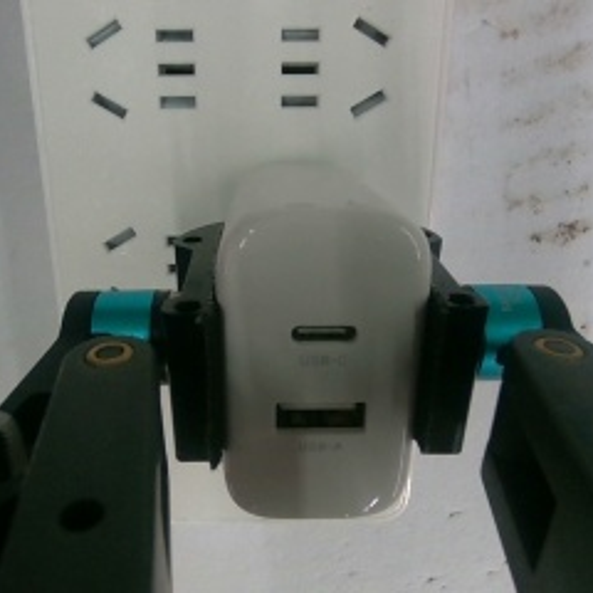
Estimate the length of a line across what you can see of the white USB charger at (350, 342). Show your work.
Actual size ≈ 3.2 cm
Opposite edges: (226, 342), (418, 342)
Apparent size = 418 − 226 = 192 px
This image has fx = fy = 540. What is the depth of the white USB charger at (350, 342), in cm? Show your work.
Depth = focal length × actual size / apparent size = 540 × 3.2 / 192 = 9.0 cm
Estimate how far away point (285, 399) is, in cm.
9.2
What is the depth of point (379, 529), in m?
0.179
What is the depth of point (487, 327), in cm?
8.9
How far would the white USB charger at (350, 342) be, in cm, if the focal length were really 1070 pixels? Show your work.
Depth = focal length × actual size / apparent size = 1070 × 3.2 / 192 = 17.8 cm
